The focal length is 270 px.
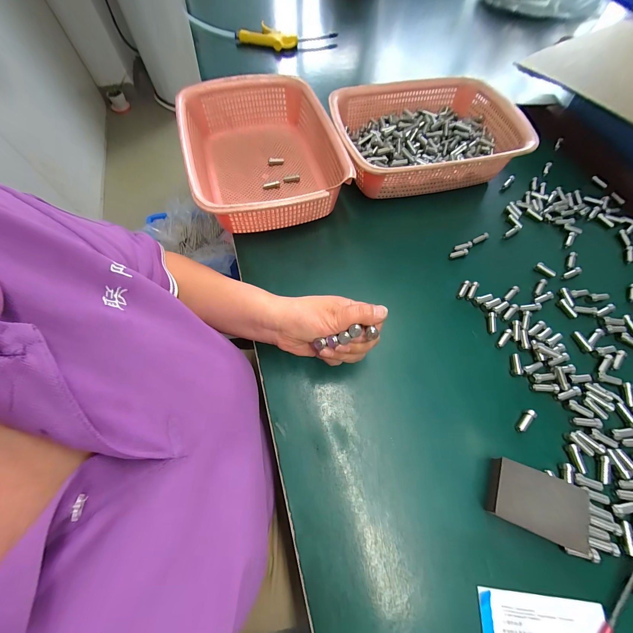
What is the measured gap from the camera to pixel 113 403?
174 mm

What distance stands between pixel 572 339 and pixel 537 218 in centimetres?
20.5

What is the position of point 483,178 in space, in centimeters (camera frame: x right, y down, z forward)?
(27.0, -22.4, 44.6)

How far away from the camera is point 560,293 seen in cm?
37.0

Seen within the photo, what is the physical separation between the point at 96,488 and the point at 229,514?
0.091 meters

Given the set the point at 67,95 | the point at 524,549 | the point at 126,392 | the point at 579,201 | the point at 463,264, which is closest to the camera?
the point at 126,392

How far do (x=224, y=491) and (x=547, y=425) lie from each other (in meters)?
0.340

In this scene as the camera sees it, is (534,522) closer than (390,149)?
Yes

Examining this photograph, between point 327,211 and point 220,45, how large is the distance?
0.752m

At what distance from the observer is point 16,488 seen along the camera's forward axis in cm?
13.1

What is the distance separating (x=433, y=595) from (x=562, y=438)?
0.678ft

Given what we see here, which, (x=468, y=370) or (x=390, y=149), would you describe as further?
(x=390, y=149)

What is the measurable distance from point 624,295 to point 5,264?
2.071 ft

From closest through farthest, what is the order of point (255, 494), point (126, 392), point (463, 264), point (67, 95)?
point (126, 392)
point (255, 494)
point (463, 264)
point (67, 95)

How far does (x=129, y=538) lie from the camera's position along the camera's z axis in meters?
0.159

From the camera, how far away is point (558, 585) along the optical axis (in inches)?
9.61

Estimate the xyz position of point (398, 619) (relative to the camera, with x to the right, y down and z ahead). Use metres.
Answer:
(0.069, 0.255, 0.232)

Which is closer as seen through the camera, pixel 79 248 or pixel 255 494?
pixel 79 248

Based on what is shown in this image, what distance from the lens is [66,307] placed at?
0.555ft

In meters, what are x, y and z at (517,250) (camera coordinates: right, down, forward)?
(0.300, -0.099, 0.409)

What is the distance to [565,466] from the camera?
10.98 inches

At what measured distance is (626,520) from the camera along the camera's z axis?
0.261 meters

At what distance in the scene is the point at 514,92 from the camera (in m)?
0.696
